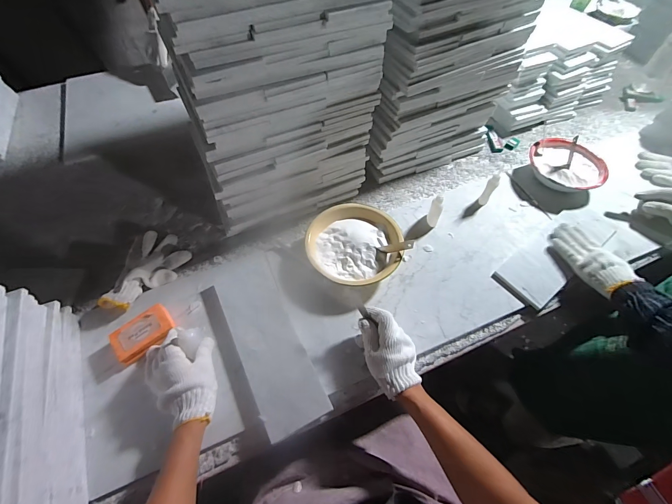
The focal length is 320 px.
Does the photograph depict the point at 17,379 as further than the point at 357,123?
No

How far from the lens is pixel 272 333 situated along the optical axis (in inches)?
22.02

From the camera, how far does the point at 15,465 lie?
36.6cm

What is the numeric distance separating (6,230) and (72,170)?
20.1 centimetres

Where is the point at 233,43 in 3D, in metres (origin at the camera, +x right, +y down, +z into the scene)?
(-0.141, -0.286, 0.445)

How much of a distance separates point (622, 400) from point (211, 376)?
0.824 m

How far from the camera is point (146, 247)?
26.26 inches

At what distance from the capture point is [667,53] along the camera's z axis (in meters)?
1.010

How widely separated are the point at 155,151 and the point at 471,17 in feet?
2.578

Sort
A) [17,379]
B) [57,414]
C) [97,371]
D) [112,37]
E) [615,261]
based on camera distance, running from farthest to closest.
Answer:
[112,37], [615,261], [97,371], [57,414], [17,379]

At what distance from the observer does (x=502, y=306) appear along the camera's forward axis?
0.608 m

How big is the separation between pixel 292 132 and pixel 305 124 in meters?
0.026

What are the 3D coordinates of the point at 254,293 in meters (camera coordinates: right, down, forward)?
(-0.149, 0.075, 0.590)

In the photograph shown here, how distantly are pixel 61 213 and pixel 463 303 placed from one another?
0.897 m

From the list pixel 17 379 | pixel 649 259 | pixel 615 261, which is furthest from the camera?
pixel 649 259

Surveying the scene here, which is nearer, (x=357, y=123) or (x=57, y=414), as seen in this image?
(x=57, y=414)

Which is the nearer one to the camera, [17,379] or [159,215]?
[17,379]

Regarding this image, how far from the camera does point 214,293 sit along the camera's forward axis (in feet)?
1.979

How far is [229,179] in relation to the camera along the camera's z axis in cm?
57.3

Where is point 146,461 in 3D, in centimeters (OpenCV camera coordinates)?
(-28.3, 31.2, 48.3)

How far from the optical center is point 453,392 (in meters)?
1.200

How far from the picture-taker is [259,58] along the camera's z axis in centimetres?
45.9

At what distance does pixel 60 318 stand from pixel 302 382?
1.342 feet
